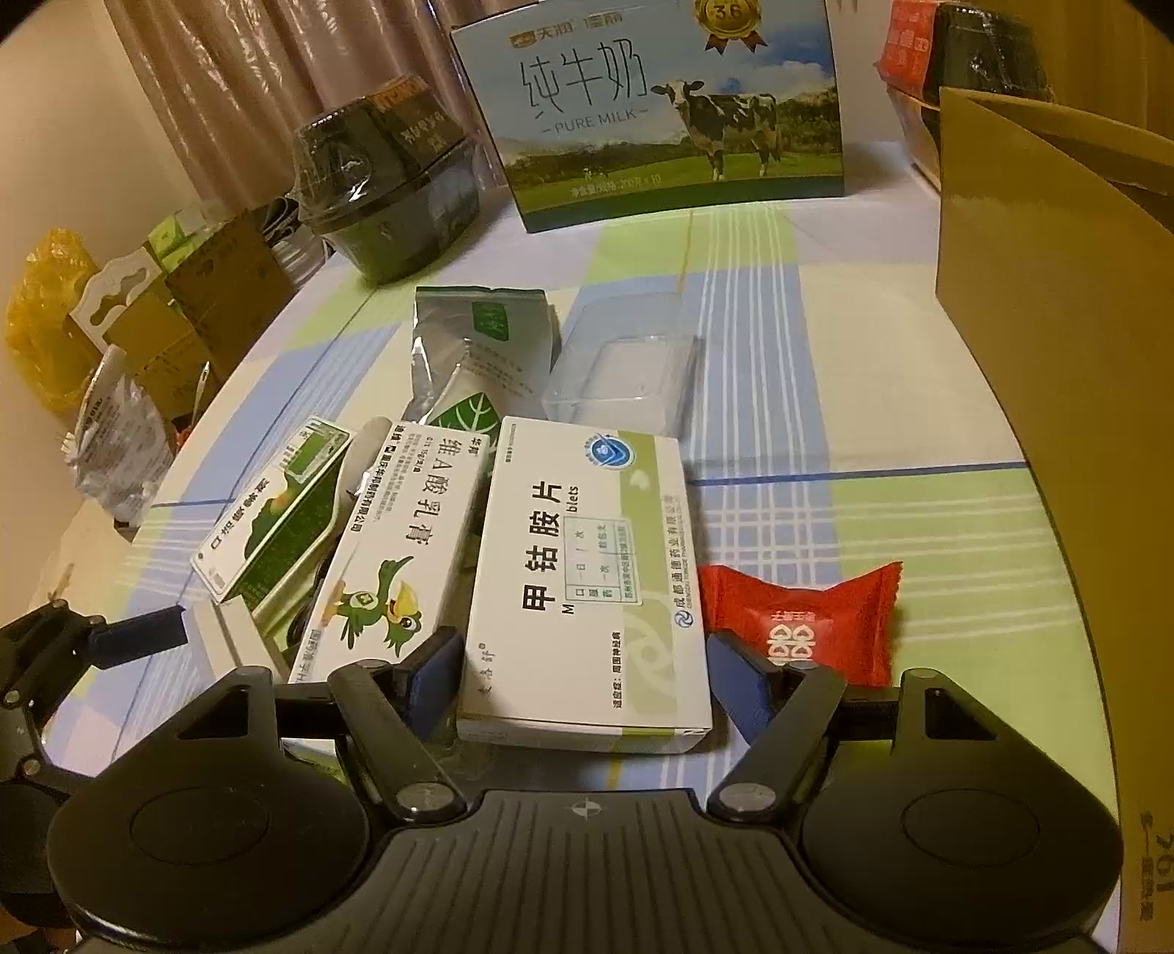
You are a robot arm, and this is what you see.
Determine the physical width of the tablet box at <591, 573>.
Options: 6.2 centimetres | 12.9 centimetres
6.2 centimetres
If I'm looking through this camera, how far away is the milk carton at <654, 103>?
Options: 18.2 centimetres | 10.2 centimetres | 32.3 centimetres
32.3 centimetres
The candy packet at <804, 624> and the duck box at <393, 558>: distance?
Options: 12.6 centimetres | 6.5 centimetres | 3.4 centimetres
12.6 centimetres
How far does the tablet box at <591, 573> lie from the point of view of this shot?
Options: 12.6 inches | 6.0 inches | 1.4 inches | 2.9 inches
6.0 inches
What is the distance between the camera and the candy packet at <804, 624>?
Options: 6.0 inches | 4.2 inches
6.0 inches
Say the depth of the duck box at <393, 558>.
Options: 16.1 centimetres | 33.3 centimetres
16.1 centimetres
